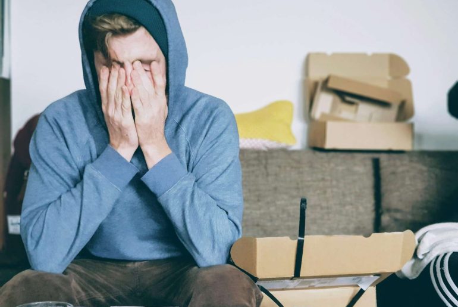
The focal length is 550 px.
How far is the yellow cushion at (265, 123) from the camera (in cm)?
210.9
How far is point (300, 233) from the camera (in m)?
1.100
